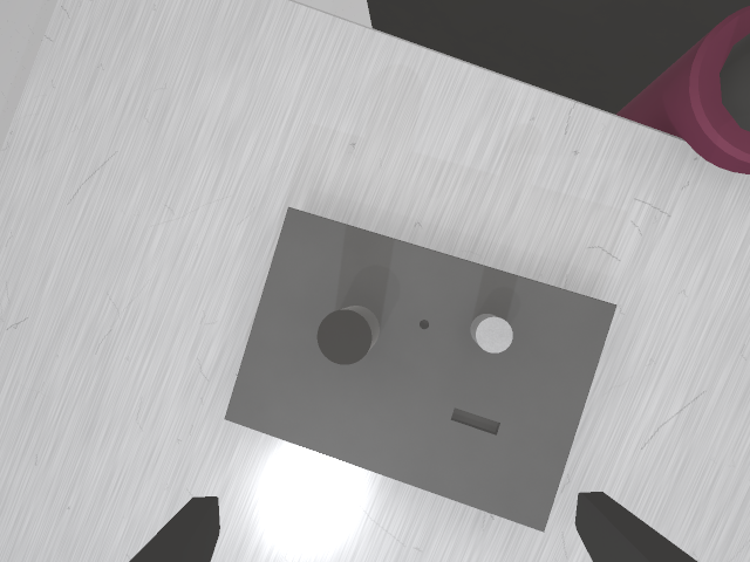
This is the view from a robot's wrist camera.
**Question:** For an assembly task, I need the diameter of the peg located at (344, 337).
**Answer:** Approx. 2.7 centimetres.

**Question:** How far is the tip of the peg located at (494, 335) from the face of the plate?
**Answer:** Approx. 2.6 centimetres.

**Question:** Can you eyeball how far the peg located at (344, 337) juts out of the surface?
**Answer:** Approx. 3.9 centimetres.

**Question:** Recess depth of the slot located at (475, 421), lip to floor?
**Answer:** Approx. 0.5 centimetres.

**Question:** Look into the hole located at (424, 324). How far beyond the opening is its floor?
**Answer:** Approx. 0.5 centimetres.

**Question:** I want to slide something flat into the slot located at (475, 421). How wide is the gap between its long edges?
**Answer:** Approx. 0.7 centimetres.

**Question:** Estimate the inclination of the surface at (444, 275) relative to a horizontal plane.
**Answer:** Approx. 0 degrees.

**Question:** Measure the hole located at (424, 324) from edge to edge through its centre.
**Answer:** Approx. 0.5 centimetres.

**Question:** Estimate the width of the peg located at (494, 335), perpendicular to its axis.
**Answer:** Approx. 1.8 centimetres.

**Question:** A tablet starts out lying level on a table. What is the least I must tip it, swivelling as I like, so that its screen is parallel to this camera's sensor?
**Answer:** Approx. 6 degrees.

